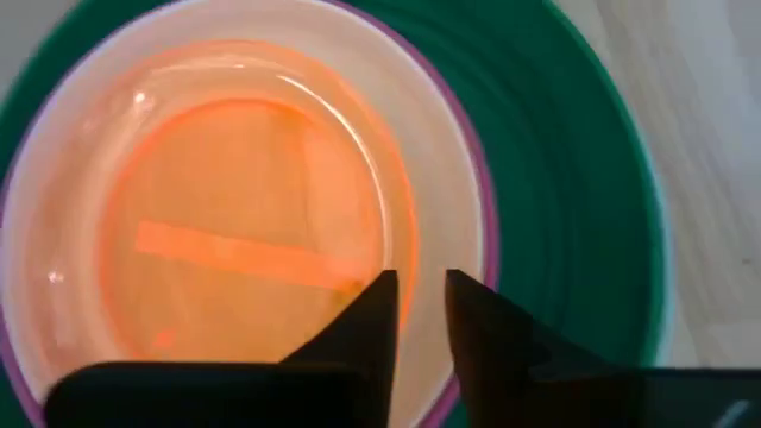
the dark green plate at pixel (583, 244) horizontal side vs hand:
Right
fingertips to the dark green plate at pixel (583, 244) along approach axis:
2.7cm
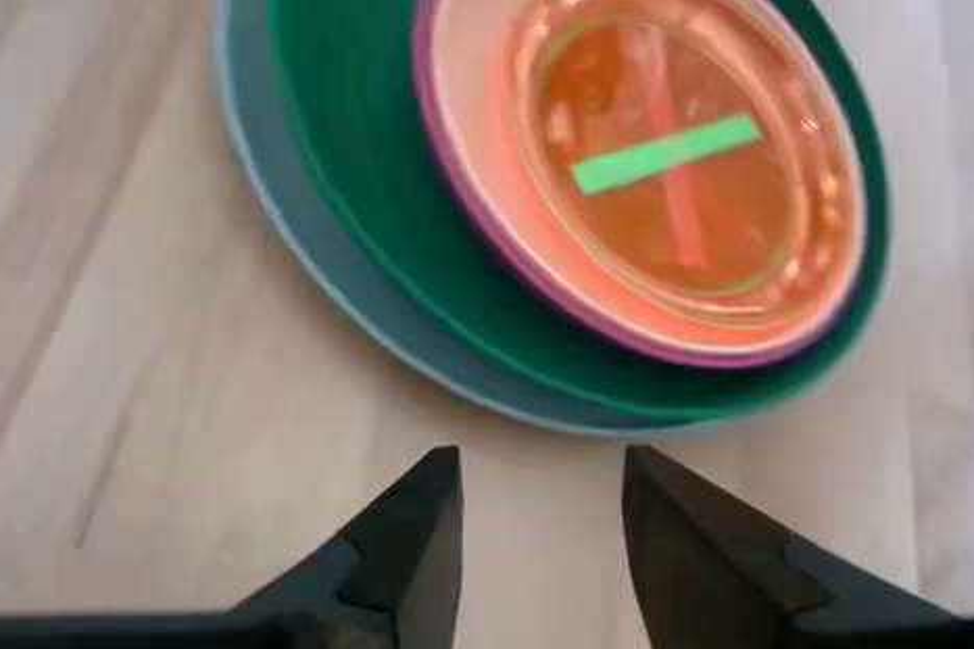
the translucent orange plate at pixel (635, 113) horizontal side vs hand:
Right
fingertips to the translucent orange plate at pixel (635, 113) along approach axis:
17.5cm
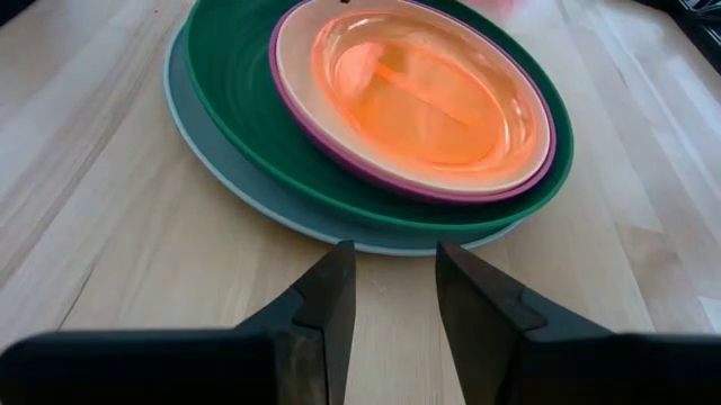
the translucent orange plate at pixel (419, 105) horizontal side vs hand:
Right
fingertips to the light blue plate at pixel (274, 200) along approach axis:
6.4cm
